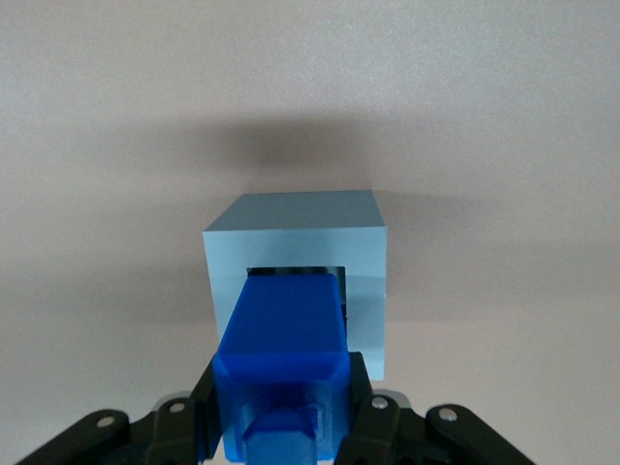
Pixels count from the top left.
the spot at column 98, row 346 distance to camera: 12.1 in.
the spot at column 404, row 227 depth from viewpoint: 10.2 in.
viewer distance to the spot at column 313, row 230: 7.1 in.
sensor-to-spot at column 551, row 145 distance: 9.3 in.
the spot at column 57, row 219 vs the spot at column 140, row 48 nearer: The spot at column 140, row 48.
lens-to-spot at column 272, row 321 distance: 5.8 in.
